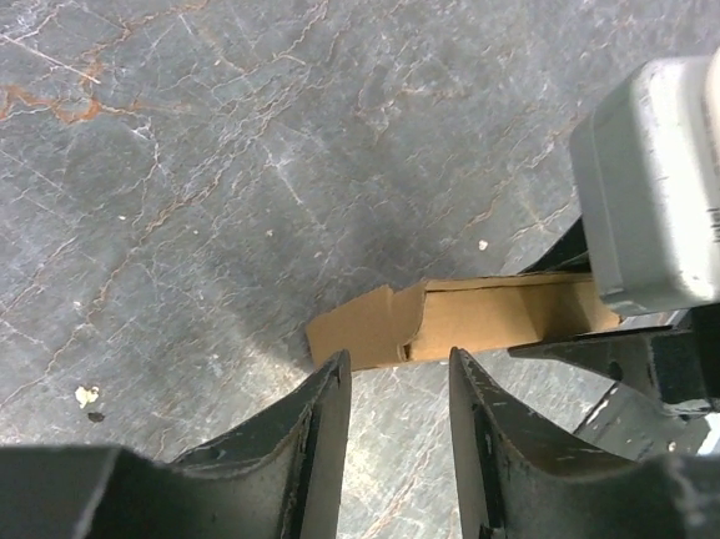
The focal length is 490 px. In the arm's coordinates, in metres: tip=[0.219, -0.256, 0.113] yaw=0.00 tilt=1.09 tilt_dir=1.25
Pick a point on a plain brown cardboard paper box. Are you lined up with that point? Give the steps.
Plain brown cardboard paper box: at (388, 327)
Where the gripper would land if lowered vertically: (288, 366)
Gap right in the image ≈ 0.010 m
Gap up in the image ≈ 0.014 m
Image right, in the arm's axes = (cos(yaw), sin(yaw)) = (cos(0.00), sin(0.00)) = (1.000, 0.000)
Image up, in the arm's axes = (-sin(yaw), cos(yaw)) = (0.000, 1.000)
Move = gap right * image right + gap up * image up = 0.010 * (1.000, 0.000) + 0.014 * (0.000, 1.000) = (0.010, 0.014) m
Goal = tip + move = (0.219, -0.256) + (0.010, 0.014) = (0.229, -0.242) m
Length of the move = sqrt(0.010^2 + 0.014^2) = 0.017 m
Lined up (within 0.02 m)? 0.017 < 0.02, so yes
